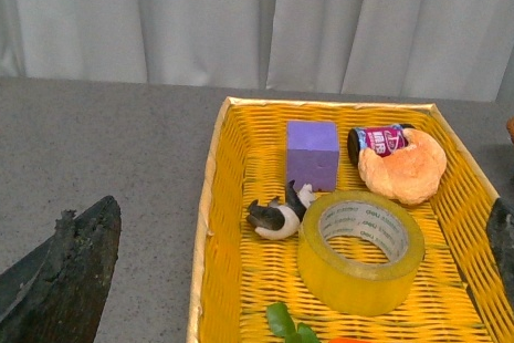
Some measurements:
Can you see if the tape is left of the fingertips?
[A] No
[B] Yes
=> A
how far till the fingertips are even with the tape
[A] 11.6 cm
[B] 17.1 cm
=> B
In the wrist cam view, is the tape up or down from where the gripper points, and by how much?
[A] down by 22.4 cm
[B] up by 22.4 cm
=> A
